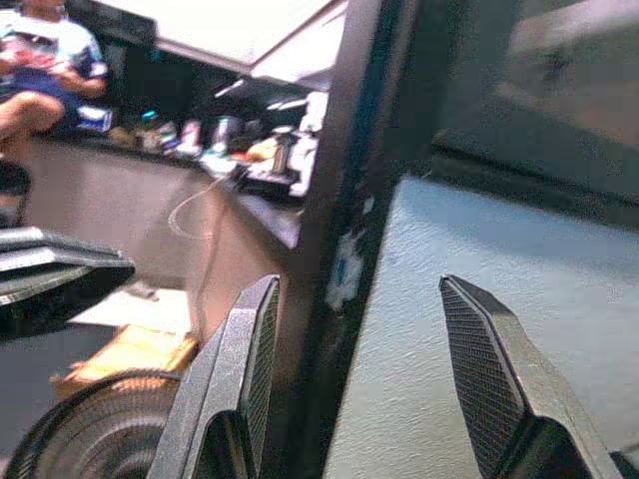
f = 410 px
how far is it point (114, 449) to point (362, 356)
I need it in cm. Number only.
42.6

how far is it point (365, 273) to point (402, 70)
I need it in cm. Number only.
15.9

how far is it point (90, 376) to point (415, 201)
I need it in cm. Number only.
126.7

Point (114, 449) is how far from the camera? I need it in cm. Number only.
55.7

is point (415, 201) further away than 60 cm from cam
nope

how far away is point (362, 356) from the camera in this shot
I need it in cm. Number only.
35.4

